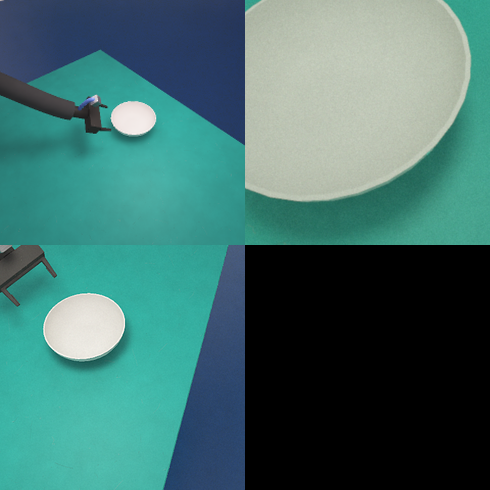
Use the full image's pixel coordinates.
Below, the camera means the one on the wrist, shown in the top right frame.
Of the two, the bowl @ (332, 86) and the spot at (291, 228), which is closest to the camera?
The spot at (291, 228).
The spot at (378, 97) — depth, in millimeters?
267 mm.
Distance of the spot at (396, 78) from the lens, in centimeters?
27.1 cm.
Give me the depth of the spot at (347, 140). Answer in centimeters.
25.2 cm.
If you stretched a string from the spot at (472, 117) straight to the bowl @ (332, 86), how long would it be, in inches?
4.7 in.
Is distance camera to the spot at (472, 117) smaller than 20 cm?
No.
